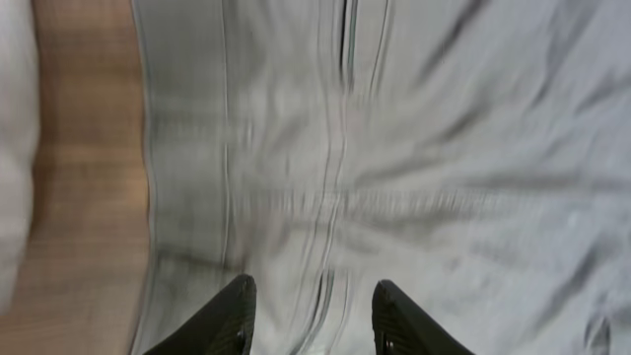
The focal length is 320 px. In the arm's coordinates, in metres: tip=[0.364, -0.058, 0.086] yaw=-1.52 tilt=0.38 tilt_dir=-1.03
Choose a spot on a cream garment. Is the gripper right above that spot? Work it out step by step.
Cream garment: pixel (18, 49)
Where the gripper would land: (259, 192)
Gap right in the picture: about -0.090 m
Gap up in the picture: about 0.072 m
Picture right, in the arm's axes = (cos(yaw), sin(yaw)) = (cos(-1.52), sin(-1.52)) = (0.051, -0.999)
Picture up, in the arm's axes = (-sin(yaw), cos(yaw)) = (0.999, 0.051)
Move = gap right * picture right + gap up * picture up = -0.090 * (0.051, -0.999) + 0.072 * (0.999, 0.051) = (0.067, 0.094) m
Target = tip + move = (0.364, -0.058) + (0.067, 0.094) = (0.431, 0.036) m
Length of the move = sqrt(0.067^2 + 0.094^2) = 0.115 m
Lined up (within 0.02 m)? 0.115 >= 0.02, so no
